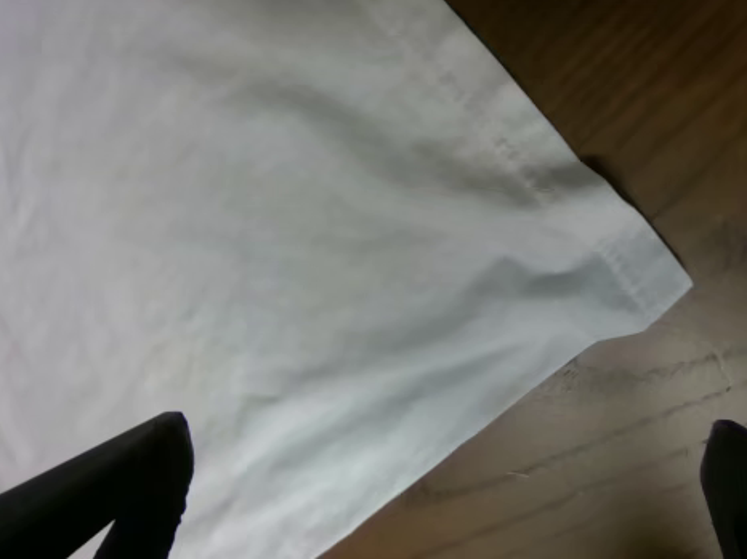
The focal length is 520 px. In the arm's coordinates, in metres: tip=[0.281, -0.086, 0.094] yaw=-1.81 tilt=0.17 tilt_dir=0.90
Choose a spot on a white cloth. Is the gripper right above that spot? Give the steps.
White cloth: pixel (286, 239)
Where the gripper would land: (492, 262)
Offset right in the image ≈ -0.081 m
Offset up in the image ≈ 0.004 m
Image right, in the arm's axes = (cos(yaw), sin(yaw)) = (cos(-1.81), sin(-1.81)) = (-0.237, -0.972)
Image up, in the arm's axes = (-sin(yaw), cos(yaw)) = (0.972, -0.237)
Move = offset right × image right + offset up × image up = -0.081 × (-0.237, -0.972) + 0.004 × (0.972, -0.237) = (0.023, 0.078) m
New position = tip + move = (0.281, -0.086) + (0.023, 0.078) = (0.304, -0.008) m
Length of the move = √(0.023² + 0.078²) = 0.081 m
Lined up (within 0.02 m)? 0.081 ≥ 0.02, so no
